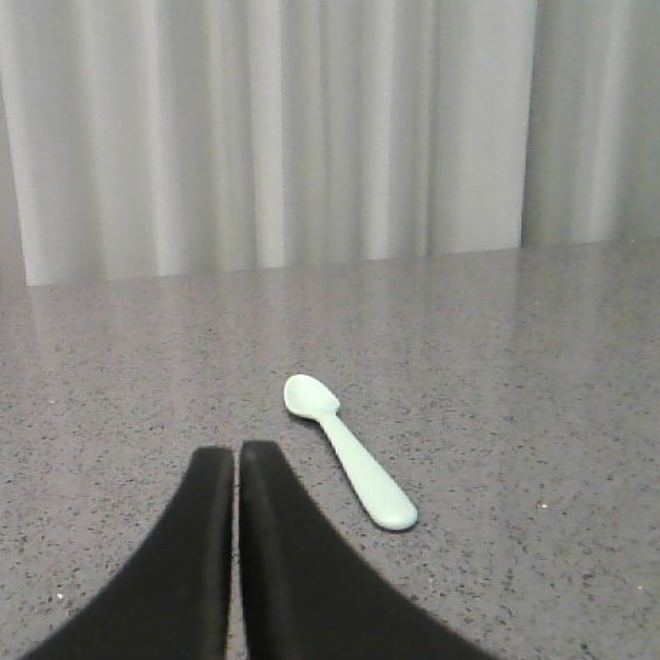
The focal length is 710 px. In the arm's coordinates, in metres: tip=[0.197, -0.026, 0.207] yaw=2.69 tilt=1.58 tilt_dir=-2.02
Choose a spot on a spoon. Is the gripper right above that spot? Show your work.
Spoon: pixel (350, 452)
Where the gripper would land: below the image
Offset right in the image ≈ 0.061 m
Offset up in the image ≈ 0.220 m
Image right, in the arm's axes = (cos(yaw), sin(yaw)) = (cos(2.69), sin(2.69)) = (-0.900, 0.436)
Image up, in the arm's axes = (-sin(yaw), cos(yaw)) = (-0.436, -0.900)
Move = offset right * image right + offset up * image up = 0.061 * (-0.900, 0.436) + 0.220 * (-0.436, -0.900) = (-0.151, -0.171) m
Goal = tip + move = (0.197, -0.026) + (-0.151, -0.171) = (0.046, -0.197) m
Length of the move = sqrt((-0.151)^2 + (-0.171)^2) = 0.228 m
Lined up (within 0.02 m)? 0.228 >= 0.02, so no
